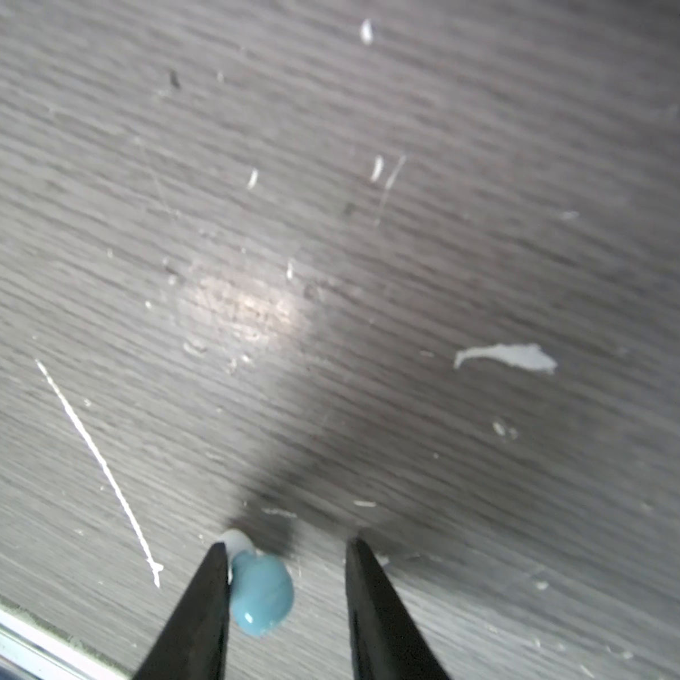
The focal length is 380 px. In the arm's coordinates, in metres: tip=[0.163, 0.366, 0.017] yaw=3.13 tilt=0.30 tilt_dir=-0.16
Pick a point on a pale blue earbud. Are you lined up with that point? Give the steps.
Pale blue earbud: pixel (260, 594)
Spot straight below the gripper: (297, 560)
Offset right in the picture: about -0.006 m
Offset up in the picture: about 0.000 m
Picture right, in the arm's axes = (cos(yaw), sin(yaw)) = (cos(3.13), sin(3.13)) = (-1.000, 0.012)
Picture up, in the arm's axes = (-sin(yaw), cos(yaw)) = (-0.012, -1.000)
Move = offset right * picture right + offset up * picture up = -0.006 * (-1.000, 0.012) + 0.000 * (-0.012, -1.000) = (0.006, 0.000) m
Goal = tip + move = (0.163, 0.366) + (0.006, 0.000) = (0.169, 0.366) m
Distance to move = sqrt(0.006^2 + 0.000^2) = 0.006 m
Lined up (within 0.02 m)? 0.006 < 0.02, so yes
